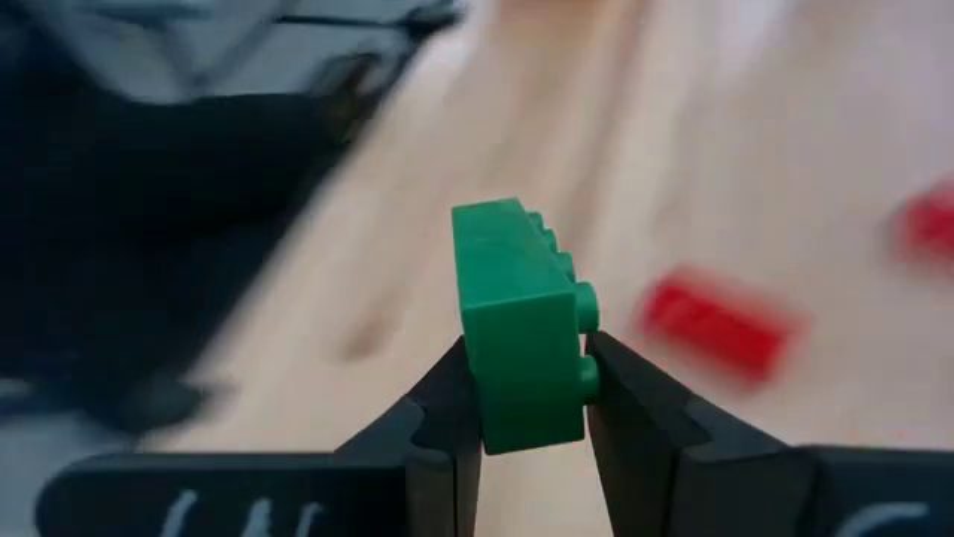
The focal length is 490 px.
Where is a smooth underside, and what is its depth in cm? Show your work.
Position in the image: (525, 358)
Endpoints: (464, 332), (598, 312)
Apparent size = sqrt((598 - 464)^2 + (332 - 312)^2) = 135 px
Real size: about 2.5 cm
Depth = focal length * real size / apparent size = 490 * 2.5 / 135 = 9.1 cm
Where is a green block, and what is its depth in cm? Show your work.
Position in the image: (515, 322)
Endpoints: (464, 332), (598, 311)
Apparent size = sqrt((598 - 464)^2 + (332 - 311)^2) = 136 px
Real size: about 2.5 cm
Depth = focal length * real size / apparent size = 490 * 2.5 / 136 = 9.0 cm
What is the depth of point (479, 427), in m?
0.09
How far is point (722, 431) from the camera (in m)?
0.06
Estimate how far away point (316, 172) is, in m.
0.36
